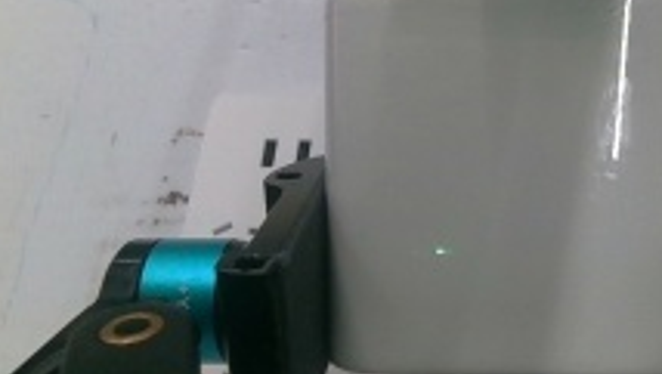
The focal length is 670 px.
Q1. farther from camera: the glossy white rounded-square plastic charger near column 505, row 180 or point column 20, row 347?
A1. point column 20, row 347

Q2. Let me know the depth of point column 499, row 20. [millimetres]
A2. 89 mm

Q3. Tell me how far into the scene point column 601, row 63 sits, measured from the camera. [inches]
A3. 3.4 in

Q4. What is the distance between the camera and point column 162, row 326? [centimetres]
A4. 7.5 cm

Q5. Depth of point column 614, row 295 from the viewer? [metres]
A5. 0.087 m

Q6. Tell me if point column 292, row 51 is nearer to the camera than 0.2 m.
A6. no

